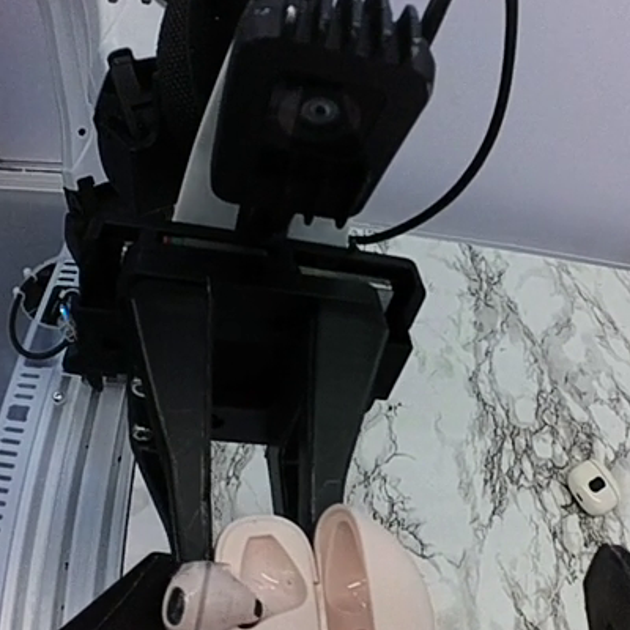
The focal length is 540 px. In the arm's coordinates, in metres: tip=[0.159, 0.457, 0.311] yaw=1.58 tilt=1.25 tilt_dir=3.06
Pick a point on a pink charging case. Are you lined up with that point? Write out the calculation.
Pink charging case: pixel (345, 626)
Going straight down, the gripper lands at: (389, 586)
Gap right in the image ≈ -0.007 m
Gap up in the image ≈ -0.007 m
Image right, in the arm's axes = (cos(yaw), sin(yaw)) = (cos(1.58), sin(1.58)) = (-0.009, 1.000)
Image up, in the arm's axes = (-sin(yaw), cos(yaw)) = (-1.000, -0.009)
Move = gap right × image right + gap up × image up = -0.007 × (-0.009, 1.000) + (-0.007) × (-1.000, -0.009) = (0.007, -0.007) m
Target = tip + move = (0.159, 0.457) + (0.007, -0.007) = (0.166, 0.450) m
Distance to move = √(0.007² + (-0.007)²) = 0.010 m
Lined up (within 0.02 m)? 0.010 < 0.02, so yes
